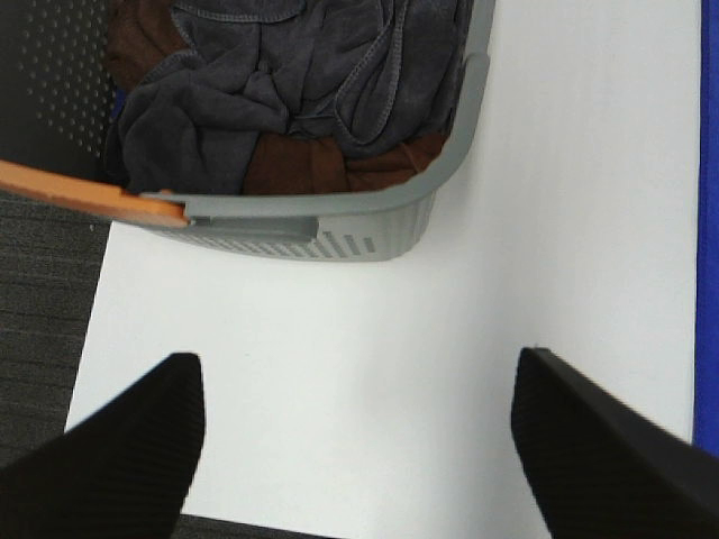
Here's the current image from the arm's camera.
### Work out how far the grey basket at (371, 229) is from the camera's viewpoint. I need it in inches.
11.3

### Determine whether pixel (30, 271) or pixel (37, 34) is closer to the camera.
pixel (37, 34)

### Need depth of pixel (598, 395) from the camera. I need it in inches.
3.8

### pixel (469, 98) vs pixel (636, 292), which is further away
pixel (636, 292)

